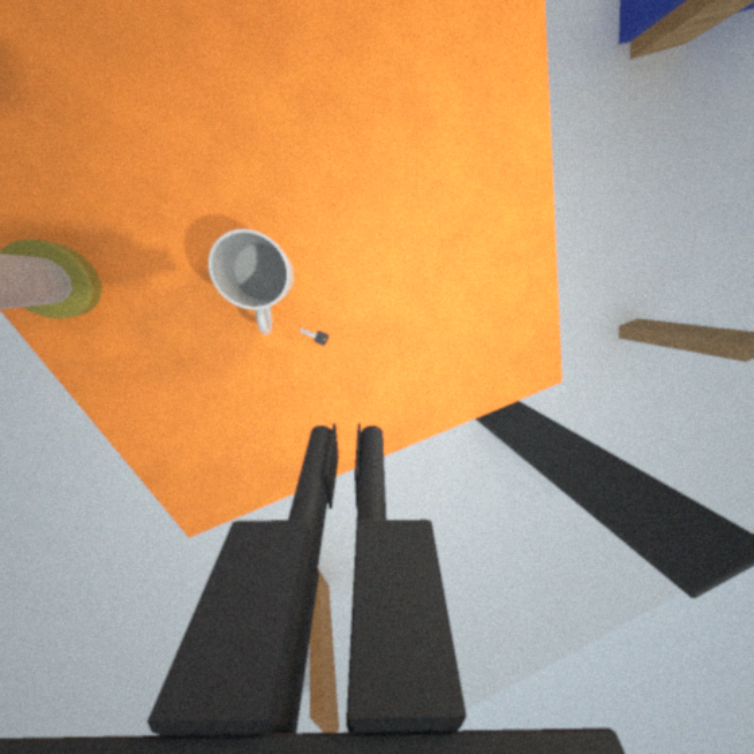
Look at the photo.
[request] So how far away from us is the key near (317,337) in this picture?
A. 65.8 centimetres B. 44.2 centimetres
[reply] B. 44.2 centimetres
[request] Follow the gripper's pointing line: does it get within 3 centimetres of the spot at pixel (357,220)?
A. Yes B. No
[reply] B. No
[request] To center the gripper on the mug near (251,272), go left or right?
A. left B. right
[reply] A. left
